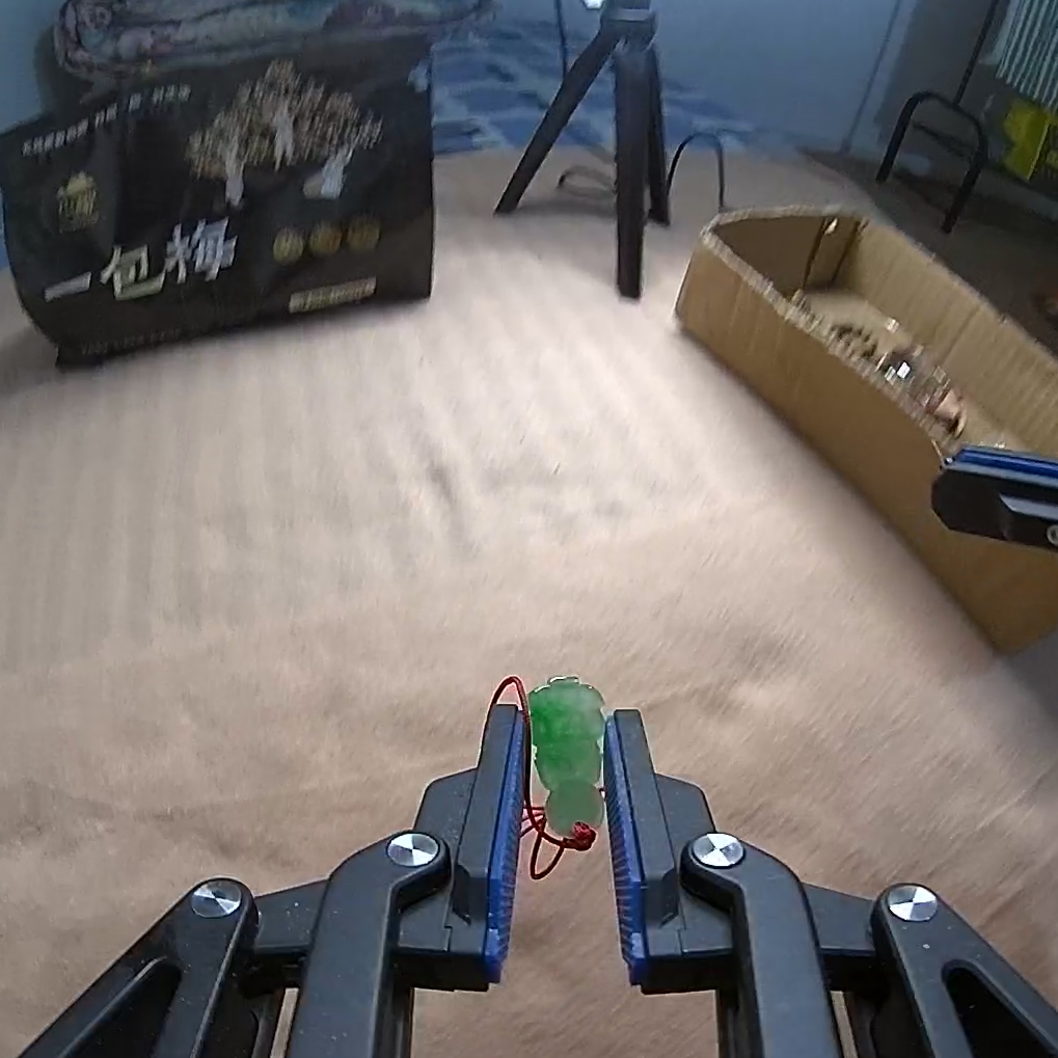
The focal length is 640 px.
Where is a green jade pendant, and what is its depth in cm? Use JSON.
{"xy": [571, 757], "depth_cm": 11.6}
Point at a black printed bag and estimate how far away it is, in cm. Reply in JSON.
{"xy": [225, 220], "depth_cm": 25.1}
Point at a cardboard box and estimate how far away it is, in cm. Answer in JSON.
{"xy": [900, 428], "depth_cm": 23.3}
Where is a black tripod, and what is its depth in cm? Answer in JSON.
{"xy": [624, 150], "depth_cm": 30.9}
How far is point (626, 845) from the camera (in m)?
0.082
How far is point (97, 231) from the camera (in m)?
0.223
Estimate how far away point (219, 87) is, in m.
0.200
